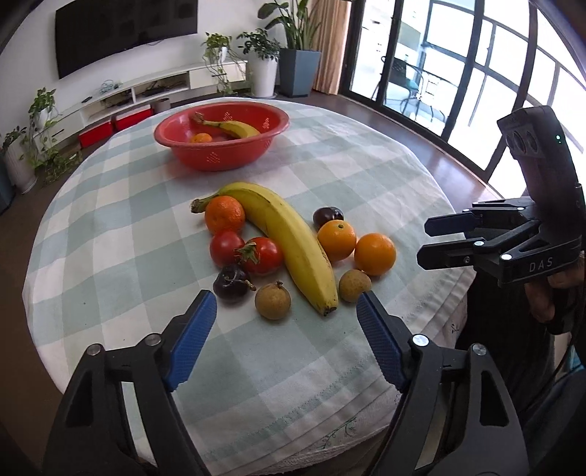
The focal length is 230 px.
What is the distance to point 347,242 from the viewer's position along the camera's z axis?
190 millimetres

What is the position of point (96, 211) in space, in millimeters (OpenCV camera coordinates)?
(-252, -31, 223)

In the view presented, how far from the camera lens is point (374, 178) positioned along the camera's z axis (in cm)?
30.9

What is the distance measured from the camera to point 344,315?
171mm

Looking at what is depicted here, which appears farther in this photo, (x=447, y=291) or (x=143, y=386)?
(x=447, y=291)

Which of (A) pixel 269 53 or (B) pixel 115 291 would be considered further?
(A) pixel 269 53

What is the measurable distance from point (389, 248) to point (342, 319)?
0.074 metres

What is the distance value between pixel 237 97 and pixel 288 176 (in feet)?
1.392

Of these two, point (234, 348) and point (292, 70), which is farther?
point (292, 70)

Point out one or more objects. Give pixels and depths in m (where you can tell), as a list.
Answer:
- red bowl [220,161]: 0.260 m
- checked tablecloth [110,227]: 0.210 m
- tangerine [200,138]
- banana [289,242]: 0.185 m

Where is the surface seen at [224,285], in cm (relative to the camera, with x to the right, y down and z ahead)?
(-4.5, 3.7, 16.0)

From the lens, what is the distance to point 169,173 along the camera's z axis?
284mm

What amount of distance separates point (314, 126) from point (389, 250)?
334mm

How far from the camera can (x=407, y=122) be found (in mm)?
1880

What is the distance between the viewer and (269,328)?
0.163 metres

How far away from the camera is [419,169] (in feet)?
1.134

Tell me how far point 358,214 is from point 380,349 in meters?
0.196

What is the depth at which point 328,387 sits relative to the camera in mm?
130
